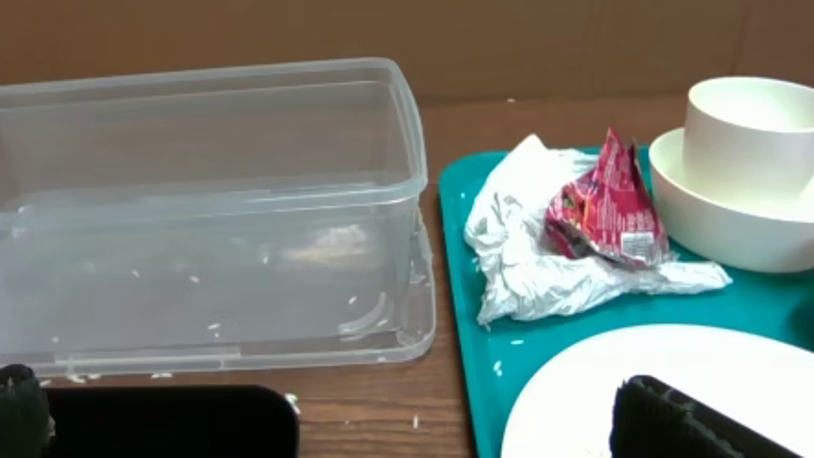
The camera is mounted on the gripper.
Which way should the large round white plate at (x=813, y=405) be pushed to move it toward the nearest side edge of the photo, left or right?
Options: right | left
Answer:
right
If the camera pans left, will the large round white plate at (x=813, y=405) drift toward the middle of the frame?
Options: no | yes
Answer:
no
